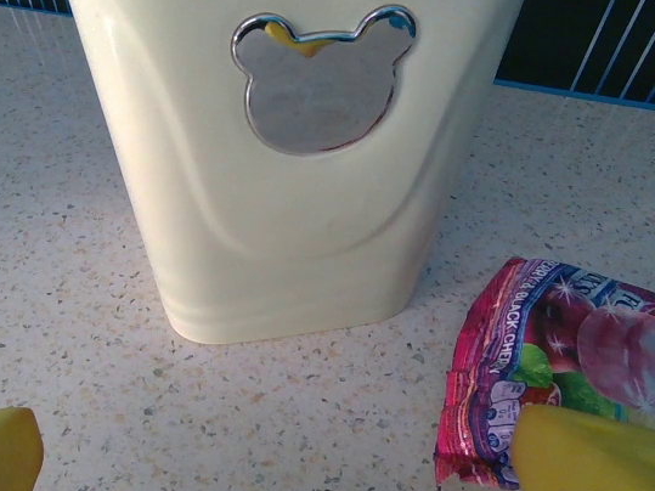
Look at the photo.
end effector to the pink snack packet axial = 66 millimeters
the pink snack packet horizontal side vs hand = right
